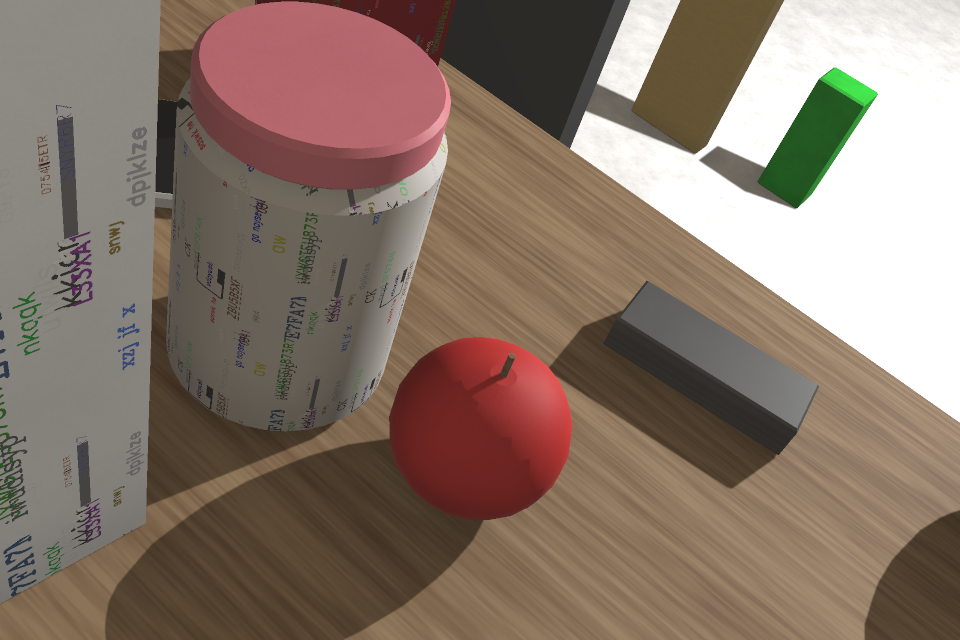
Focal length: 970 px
**Question:** distance from camera to the point at (365, 354)?
**Answer:** 338 millimetres

**Question:** distance from camera to the block near (712, 367)?
**Answer:** 413 millimetres

**Question:** distance from camera to the jar near (298, 209)?
**Answer:** 274 millimetres

**Question:** distance from camera to the point at (717, 587)?
**Answer:** 361 millimetres

**Question:** distance from camera to the point at (474, 540)?
**Answer:** 347 millimetres

**Question:** distance from camera to the point at (124, 407)?
**Answer:** 265 millimetres

